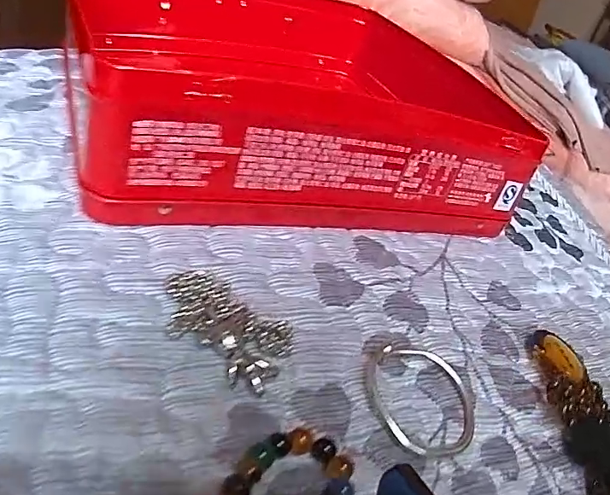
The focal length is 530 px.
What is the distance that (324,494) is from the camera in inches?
5.45

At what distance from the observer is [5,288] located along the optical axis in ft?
0.53

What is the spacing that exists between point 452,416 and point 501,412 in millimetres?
27

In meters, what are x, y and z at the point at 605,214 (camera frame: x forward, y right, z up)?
(0.911, 0.597, 0.086)

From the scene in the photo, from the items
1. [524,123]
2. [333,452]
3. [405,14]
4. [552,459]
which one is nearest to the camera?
[333,452]

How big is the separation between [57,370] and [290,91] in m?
0.13

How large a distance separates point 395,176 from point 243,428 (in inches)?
5.60

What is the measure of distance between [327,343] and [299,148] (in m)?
0.08

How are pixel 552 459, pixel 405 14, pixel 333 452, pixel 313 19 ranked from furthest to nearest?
pixel 405 14 > pixel 313 19 > pixel 552 459 > pixel 333 452

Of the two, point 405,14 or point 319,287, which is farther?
point 405,14

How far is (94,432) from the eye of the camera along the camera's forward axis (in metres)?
0.13

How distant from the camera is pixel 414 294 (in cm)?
23.6

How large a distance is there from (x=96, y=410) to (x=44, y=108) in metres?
0.20

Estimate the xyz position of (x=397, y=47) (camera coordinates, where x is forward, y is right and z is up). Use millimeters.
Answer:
(401, 81, 161)

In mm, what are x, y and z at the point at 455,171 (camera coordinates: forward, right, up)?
(260, 78, 39)

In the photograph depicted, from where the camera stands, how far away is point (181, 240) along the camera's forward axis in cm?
21.2

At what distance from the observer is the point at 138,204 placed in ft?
0.67

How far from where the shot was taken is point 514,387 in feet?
0.70

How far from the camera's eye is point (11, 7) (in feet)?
6.36

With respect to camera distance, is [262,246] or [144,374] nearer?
[144,374]

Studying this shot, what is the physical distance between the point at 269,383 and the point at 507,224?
204mm

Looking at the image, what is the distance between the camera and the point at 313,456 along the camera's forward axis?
0.501 feet

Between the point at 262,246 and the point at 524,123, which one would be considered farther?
the point at 524,123
